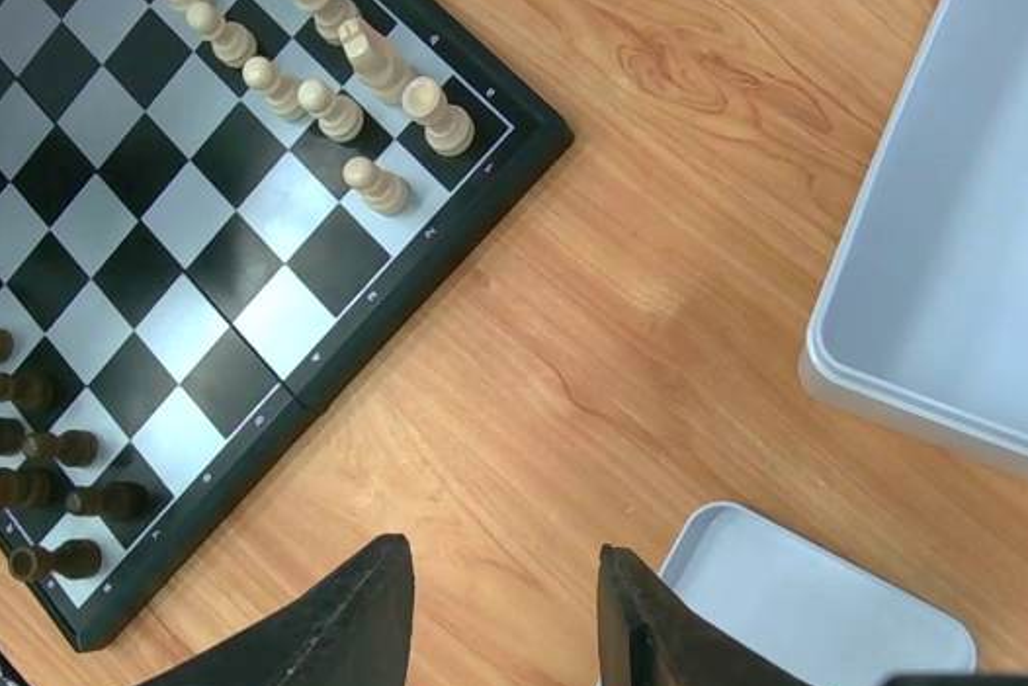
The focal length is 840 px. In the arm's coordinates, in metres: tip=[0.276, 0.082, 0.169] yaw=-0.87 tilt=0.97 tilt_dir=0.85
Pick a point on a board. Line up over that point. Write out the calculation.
Board: pixel (206, 286)
Going straight down, the gripper lands at: (617, 540)
Gap right in the image ~ -0.160 m
Gap up in the image ~ 0.101 m
Image right, in the arm's axes = (cos(yaw), sin(yaw)) = (cos(-0.87), sin(-0.87)) = (0.645, -0.764)
Image up, in the arm's axes = (-sin(yaw), cos(yaw)) = (0.764, 0.645)
Move = gap right * image right + gap up * image up = -0.160 * (0.645, -0.764) + 0.101 * (0.764, 0.645) = (-0.026, 0.187) m
Target = tip + move = (0.276, 0.082) + (-0.026, 0.187) = (0.250, 0.269) m
Distance to move = sqrt((-0.026)**2 + 0.187**2) = 0.189 m
Lined up to begin with (within 0.02 m)? 0.189 >= 0.02, so no
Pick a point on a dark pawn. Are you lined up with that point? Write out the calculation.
Dark pawn: pixel (75, 559)
Going straight down, the gripper lands at: (617, 540)
Gap right in the image ~ -0.212 m
Gap up in the image ~ -0.007 m
Image right, in the arm's axes = (cos(yaw), sin(yaw)) = (cos(-0.87), sin(-0.87)) = (0.645, -0.764)
Image up, in the arm's axes = (-sin(yaw), cos(yaw)) = (0.764, 0.645)
Move = gap right * image right + gap up * image up = -0.212 * (0.645, -0.764) + (-0.007) * (0.764, 0.645) = (-0.142, 0.157) m
Target = tip + move = (0.276, 0.082) + (-0.142, 0.157) = (0.134, 0.239) m
Distance to move = sqrt((-0.142)**2 + 0.157**2) = 0.212 m
Lined up (within 0.02 m)? 0.212 >= 0.02, so no
